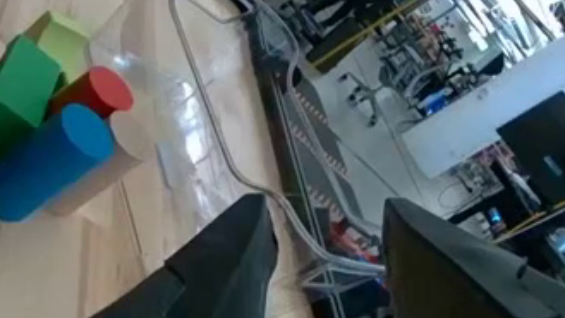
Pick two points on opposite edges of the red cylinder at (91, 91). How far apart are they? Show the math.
Physical size ~ 3.6 cm
Opposite edges: (60, 90), (130, 94)
Size in the image = sqrt((130 - 60)**2 + (94 - 90)**2) = 70 px
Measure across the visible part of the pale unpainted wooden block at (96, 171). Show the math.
Physical size ~ 6.4 cm
Opposite edges: (56, 212), (141, 127)
Size in the image = sqrt((141 - 56)**2 + (212 - 127)**2) = 120 px
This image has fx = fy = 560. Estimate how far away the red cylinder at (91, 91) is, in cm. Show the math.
Distance = focal length * physical size / size in the image = 560 * 3.6 / 70 = 28.8 cm
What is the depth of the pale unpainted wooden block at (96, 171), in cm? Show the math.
Distance = focal length * physical size / size in the image = 560 * 6.4 / 120 = 29.9 cm
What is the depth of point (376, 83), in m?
4.547
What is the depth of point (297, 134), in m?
0.656
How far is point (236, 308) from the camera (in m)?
0.075
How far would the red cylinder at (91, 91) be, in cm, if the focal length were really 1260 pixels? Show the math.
Distance = focal length * physical size / size in the image = 1260 * 3.6 / 70 = 64.8 cm
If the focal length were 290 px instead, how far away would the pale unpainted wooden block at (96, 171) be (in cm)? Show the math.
Distance = focal length * physical size / size in the image = 290 * 6.4 / 120 = 15.5 cm
